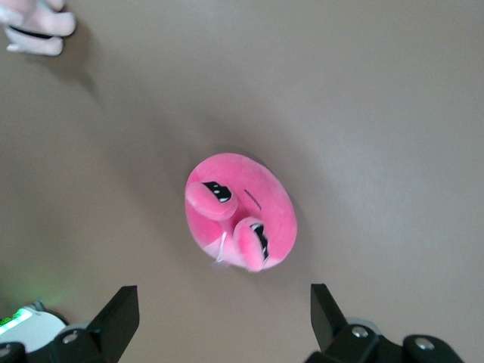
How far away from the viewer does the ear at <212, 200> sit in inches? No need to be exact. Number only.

13

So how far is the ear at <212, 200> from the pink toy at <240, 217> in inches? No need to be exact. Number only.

2

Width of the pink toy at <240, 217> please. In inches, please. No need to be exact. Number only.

6

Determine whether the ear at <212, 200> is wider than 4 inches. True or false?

False

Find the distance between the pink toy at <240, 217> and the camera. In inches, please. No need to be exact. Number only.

15

